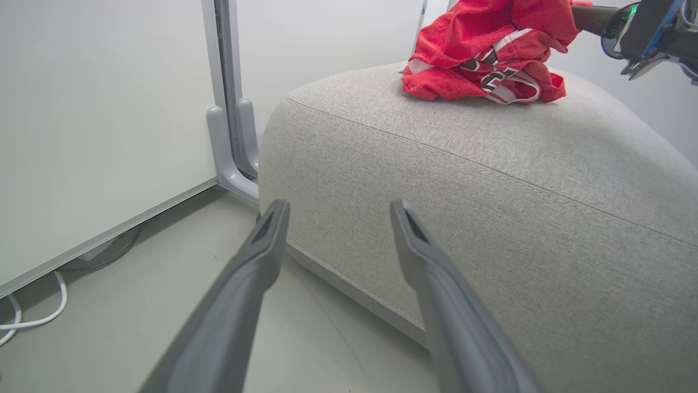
In the comparison between the pale partition panel @ (98, 109) and the lettered red garment @ (491, 81), the closer to the camera is the lettered red garment.
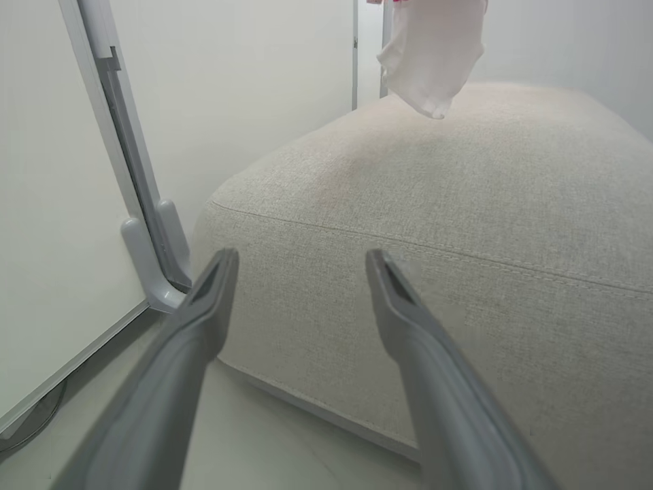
In the comparison between the point at (336, 172) and the point at (353, 454), the closer to the camera is the point at (336, 172).
